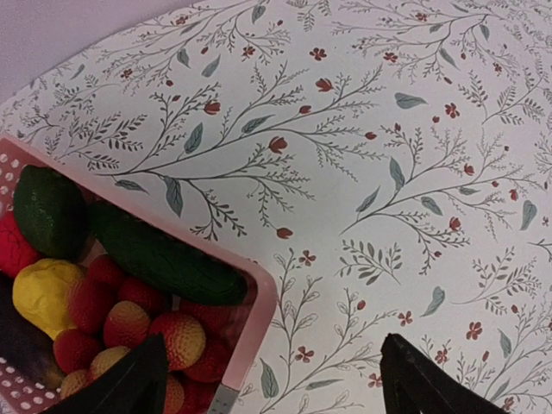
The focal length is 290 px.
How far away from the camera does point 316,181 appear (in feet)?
0.769

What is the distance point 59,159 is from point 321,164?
28.4 cm

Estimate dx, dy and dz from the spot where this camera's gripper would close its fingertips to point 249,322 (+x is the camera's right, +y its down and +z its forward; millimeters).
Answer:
(-12, 6, 42)

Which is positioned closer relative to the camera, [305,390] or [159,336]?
[159,336]

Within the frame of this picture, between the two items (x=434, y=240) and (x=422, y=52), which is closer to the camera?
(x=434, y=240)

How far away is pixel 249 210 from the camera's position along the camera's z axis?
234mm

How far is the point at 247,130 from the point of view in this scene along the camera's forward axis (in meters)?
0.251

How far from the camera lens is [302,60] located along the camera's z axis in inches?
10.38

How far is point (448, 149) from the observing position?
9.01 inches

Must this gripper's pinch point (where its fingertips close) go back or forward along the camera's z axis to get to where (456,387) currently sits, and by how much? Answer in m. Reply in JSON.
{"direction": "back", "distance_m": 0.038}

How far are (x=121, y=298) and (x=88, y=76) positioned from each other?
0.923ft

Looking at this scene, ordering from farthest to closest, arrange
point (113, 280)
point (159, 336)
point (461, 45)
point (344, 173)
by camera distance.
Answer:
1. point (461, 45)
2. point (344, 173)
3. point (113, 280)
4. point (159, 336)

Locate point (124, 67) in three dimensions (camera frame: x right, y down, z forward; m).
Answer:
(-0.174, -0.159, 0.290)

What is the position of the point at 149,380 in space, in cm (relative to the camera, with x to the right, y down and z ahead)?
(-4.0, 5.7, 7.7)

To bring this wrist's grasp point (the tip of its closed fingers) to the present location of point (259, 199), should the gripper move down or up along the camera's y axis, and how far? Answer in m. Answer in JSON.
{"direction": "up", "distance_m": 0.055}

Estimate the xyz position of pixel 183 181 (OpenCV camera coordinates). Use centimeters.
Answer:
(-7.8, -1.9, 24.7)

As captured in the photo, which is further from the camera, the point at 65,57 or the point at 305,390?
the point at 65,57

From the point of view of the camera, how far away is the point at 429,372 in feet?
0.211

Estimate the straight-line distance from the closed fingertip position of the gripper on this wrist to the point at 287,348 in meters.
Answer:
0.128

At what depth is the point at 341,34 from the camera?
26.8 cm

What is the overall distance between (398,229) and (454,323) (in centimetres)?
9.4

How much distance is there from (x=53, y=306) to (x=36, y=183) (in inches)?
3.99

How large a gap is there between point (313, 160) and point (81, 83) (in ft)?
0.994

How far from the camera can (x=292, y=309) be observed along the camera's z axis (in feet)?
0.700

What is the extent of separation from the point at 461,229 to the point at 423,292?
6.3 centimetres

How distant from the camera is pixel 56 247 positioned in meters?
0.197

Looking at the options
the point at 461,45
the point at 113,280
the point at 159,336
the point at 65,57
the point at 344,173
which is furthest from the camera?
the point at 65,57
